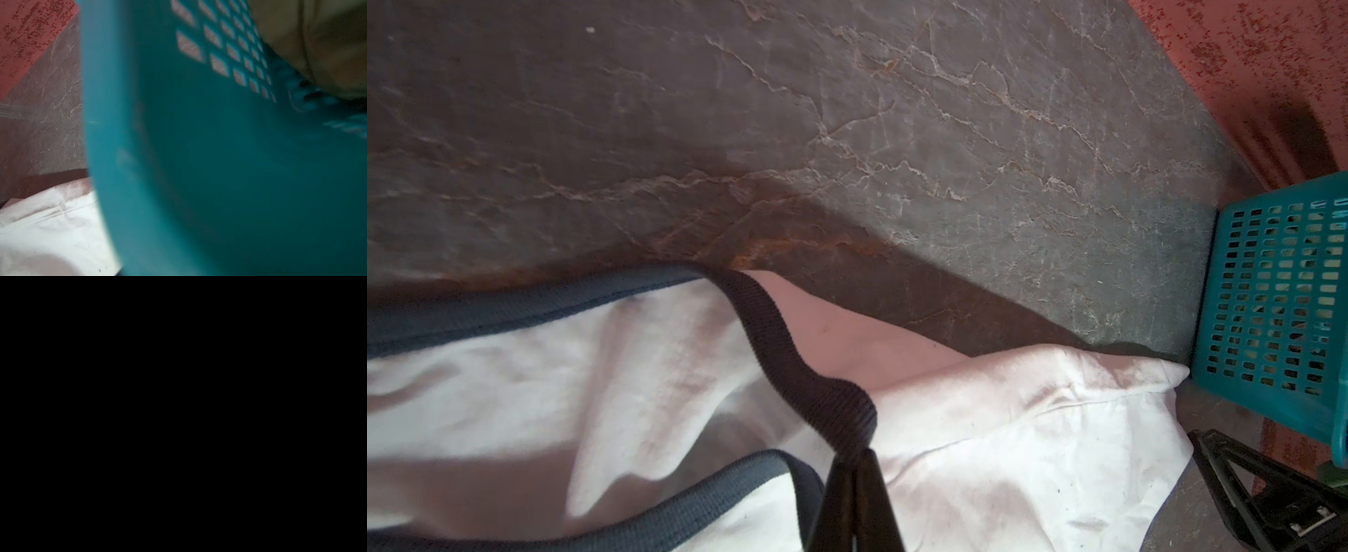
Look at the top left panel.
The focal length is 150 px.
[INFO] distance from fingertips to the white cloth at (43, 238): 28.0 cm
